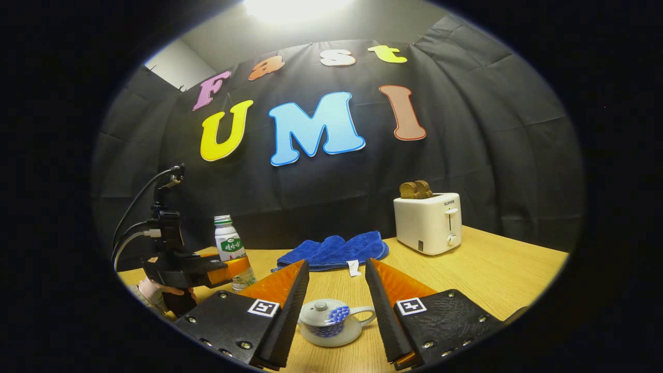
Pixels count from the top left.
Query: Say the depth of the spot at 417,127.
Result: 61.1 cm
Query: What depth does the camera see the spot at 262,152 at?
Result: 62.4 cm
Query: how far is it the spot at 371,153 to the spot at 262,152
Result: 43.8 cm
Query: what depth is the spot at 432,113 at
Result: 60.9 cm
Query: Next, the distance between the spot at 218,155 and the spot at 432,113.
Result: 103.8 cm
